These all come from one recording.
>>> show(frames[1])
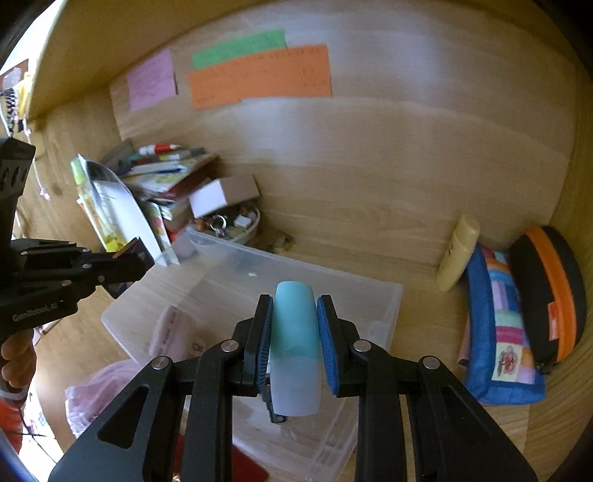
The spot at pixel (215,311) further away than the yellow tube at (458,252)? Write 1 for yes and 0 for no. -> 1
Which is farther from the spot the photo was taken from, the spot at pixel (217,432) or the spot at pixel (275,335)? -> Looks like the spot at pixel (275,335).
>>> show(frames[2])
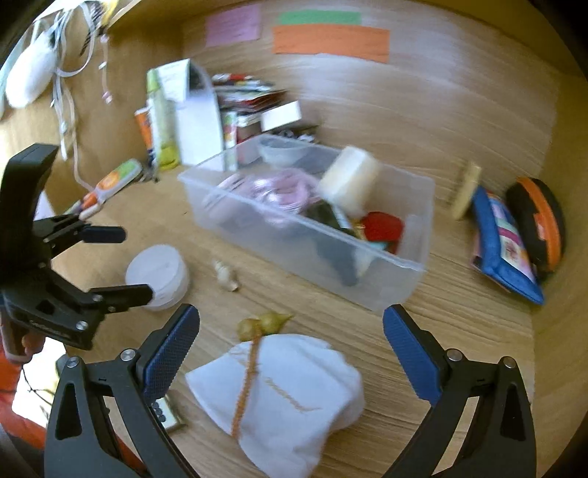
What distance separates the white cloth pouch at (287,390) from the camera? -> About 11.1 cm from the camera.
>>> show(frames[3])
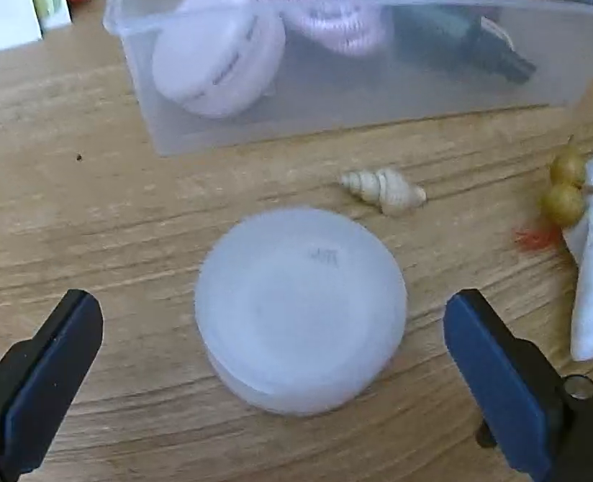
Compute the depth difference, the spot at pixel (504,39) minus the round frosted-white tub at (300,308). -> Just about 4.7 cm.
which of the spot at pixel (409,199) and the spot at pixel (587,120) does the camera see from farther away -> The spot at pixel (587,120) is further.
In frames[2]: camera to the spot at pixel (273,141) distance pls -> Estimated at 32.0 cm.
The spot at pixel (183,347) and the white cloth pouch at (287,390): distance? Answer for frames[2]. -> Close to 6.4 cm.
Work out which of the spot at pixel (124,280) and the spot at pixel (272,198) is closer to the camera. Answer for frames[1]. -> Pretty sure it's the spot at pixel (124,280).
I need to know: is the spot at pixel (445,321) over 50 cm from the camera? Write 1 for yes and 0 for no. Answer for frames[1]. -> 0
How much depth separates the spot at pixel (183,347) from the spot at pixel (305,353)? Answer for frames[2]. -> 4.3 cm.
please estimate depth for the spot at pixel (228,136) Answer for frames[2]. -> About 34.8 cm from the camera.
